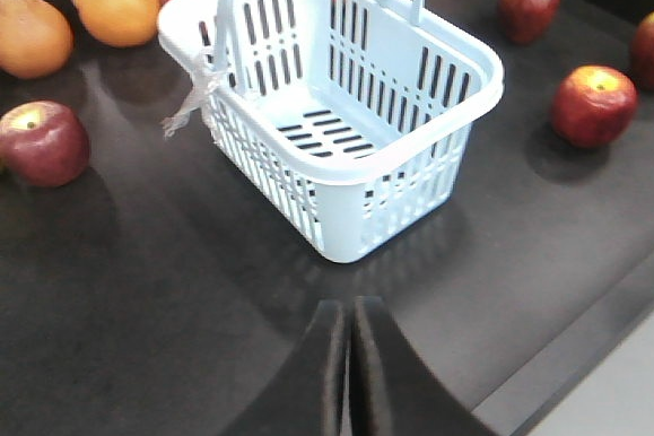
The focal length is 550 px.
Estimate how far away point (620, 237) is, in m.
0.507
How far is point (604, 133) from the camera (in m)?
0.551
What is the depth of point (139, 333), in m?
0.452
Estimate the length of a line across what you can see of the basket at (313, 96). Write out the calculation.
Real span ≈ 23.3 cm
Edge pixels: (228, 155), (433, 14)
Span in pixels = sqrt((433 - 228)^2 + (155 - 14)^2) = 249 px
